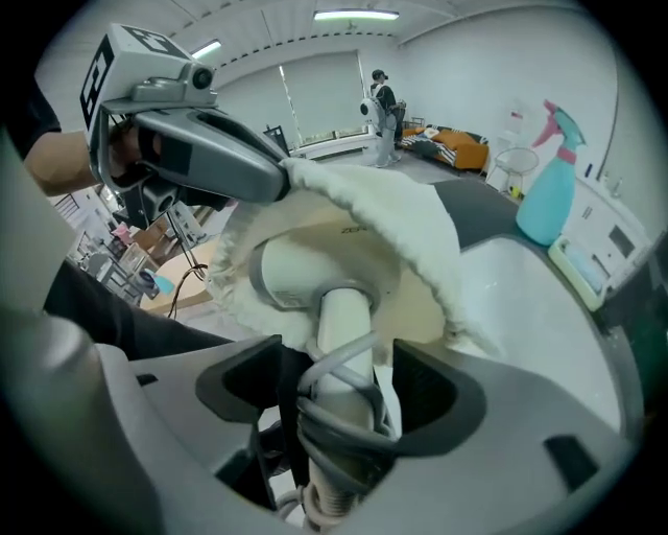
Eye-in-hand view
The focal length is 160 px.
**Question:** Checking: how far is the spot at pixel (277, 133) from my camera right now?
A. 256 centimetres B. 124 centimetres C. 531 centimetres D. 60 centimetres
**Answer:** A.

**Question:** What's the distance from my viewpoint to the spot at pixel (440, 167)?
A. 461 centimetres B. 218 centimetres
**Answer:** B.

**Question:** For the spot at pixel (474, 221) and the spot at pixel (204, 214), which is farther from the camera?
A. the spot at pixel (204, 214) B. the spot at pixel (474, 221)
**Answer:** A.

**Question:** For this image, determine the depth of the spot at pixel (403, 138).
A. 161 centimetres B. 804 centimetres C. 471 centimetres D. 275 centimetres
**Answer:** D.

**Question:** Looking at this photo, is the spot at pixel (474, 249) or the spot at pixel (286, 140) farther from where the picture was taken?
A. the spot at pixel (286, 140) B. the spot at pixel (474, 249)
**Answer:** A.

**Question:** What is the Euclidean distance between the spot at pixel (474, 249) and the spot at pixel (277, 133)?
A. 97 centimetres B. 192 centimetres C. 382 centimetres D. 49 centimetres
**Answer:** C.

